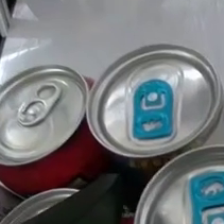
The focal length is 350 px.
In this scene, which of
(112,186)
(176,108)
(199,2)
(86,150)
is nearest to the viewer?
(112,186)

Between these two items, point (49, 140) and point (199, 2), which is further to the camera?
point (199, 2)

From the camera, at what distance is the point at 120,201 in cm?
10.1

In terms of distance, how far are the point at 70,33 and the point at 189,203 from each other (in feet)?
1.056

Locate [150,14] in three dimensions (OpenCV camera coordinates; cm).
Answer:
(4.1, -10.2, 36.8)

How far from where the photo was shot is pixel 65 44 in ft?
1.276

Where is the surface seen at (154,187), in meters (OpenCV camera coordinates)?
(0.014, 0.024, 0.108)

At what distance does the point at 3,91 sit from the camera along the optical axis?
17.8cm

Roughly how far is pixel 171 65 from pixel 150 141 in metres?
0.033

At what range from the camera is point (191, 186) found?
0.340 ft

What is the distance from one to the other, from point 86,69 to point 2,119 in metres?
0.195

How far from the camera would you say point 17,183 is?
0.152 meters

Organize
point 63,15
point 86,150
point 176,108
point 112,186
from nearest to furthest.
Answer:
point 112,186
point 176,108
point 86,150
point 63,15

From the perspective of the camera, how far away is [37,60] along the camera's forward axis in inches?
15.30

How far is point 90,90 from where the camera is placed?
0.157m

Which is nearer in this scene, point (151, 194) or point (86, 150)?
point (151, 194)

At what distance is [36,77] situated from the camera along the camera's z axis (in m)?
0.176

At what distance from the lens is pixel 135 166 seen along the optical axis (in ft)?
0.406

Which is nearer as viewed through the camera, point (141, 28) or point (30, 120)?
point (30, 120)

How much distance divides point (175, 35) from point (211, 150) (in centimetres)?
24.7

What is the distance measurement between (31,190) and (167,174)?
2.64 inches

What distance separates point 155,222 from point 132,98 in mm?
49

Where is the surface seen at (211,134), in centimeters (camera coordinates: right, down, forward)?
(3.5, 0.8, 11.6)
